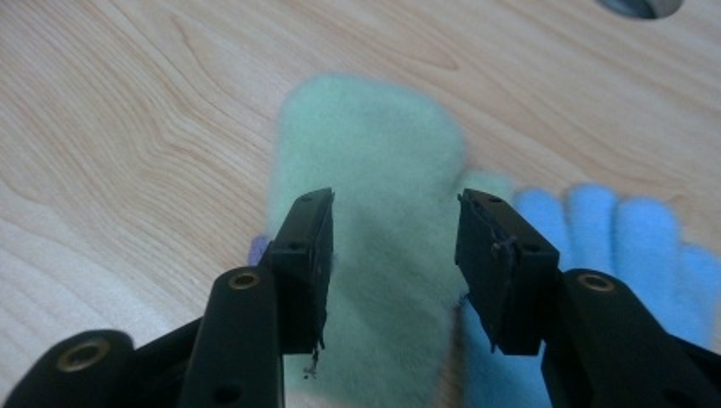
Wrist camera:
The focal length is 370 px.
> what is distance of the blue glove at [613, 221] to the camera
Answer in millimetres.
about 133 mm
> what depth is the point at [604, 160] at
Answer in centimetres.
about 15.1 cm
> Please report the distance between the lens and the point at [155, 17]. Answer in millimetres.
about 175 mm
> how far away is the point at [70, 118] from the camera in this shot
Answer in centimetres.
about 15.4 cm
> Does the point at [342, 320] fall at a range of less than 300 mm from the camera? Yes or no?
yes
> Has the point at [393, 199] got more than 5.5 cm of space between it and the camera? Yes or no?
yes
